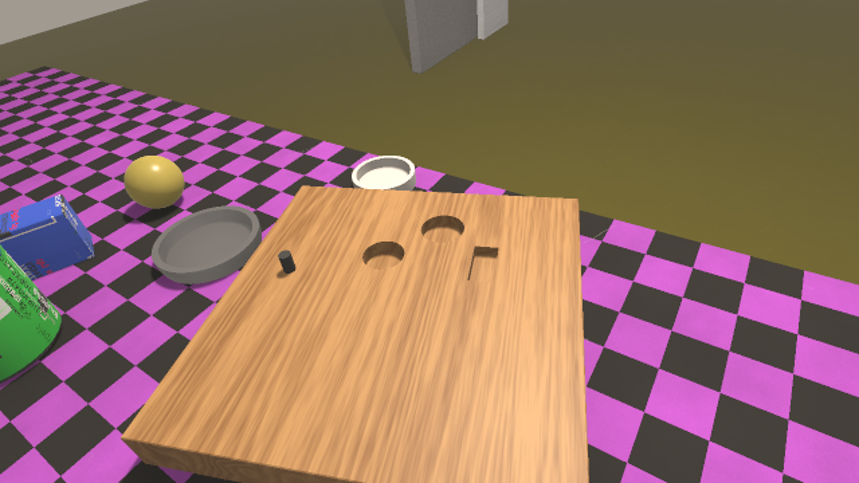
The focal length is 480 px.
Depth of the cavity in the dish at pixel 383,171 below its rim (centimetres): 0.9 cm
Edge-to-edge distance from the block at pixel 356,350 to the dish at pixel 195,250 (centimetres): 1.8 cm
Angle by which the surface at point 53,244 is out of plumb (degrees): 0 degrees
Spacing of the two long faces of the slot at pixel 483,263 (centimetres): 1.4 cm
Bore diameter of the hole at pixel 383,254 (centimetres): 2.6 cm
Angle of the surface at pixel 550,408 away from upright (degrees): 90 degrees
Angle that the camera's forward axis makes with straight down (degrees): 50 degrees
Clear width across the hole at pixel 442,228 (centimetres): 2.8 cm
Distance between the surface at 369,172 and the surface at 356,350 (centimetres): 20.4 cm
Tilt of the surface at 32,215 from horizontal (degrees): 1 degree
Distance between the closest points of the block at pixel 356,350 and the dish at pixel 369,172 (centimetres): 1.7 cm
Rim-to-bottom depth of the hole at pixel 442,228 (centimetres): 0.9 cm
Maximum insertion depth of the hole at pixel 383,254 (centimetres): 0.9 cm
